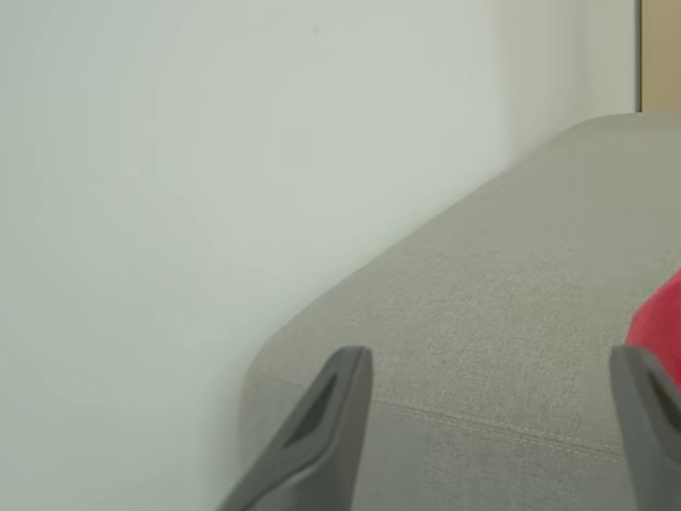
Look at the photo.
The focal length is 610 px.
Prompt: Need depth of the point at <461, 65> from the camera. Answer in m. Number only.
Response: 0.893

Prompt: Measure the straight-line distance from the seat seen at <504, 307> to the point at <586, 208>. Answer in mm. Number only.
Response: 253

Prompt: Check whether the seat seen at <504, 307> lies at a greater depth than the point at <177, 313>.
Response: no

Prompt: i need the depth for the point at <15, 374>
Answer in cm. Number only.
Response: 50.9

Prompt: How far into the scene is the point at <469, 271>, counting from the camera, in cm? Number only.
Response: 58.2

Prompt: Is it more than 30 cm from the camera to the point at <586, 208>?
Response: yes

